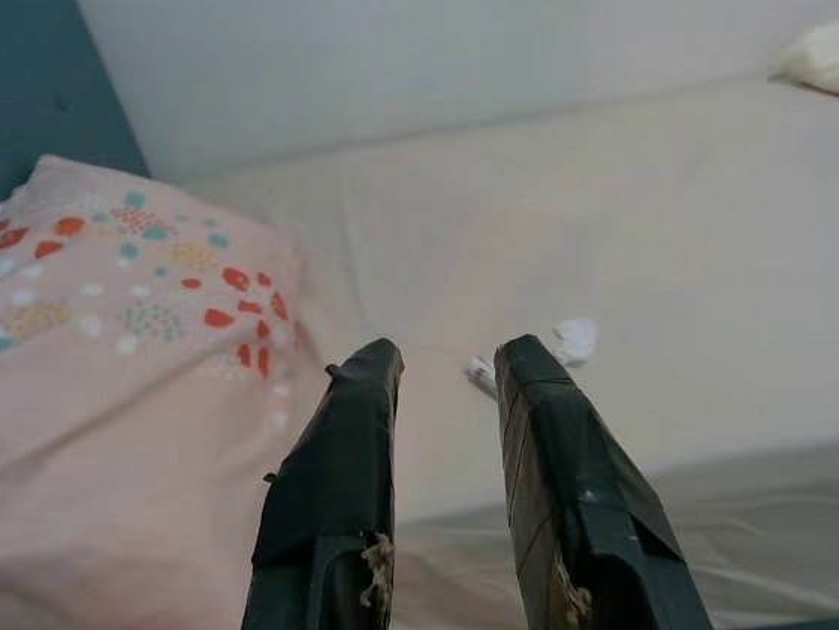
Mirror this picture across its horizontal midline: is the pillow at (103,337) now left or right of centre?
Left
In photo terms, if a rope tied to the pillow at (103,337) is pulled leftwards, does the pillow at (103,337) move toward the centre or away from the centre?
Away from the centre
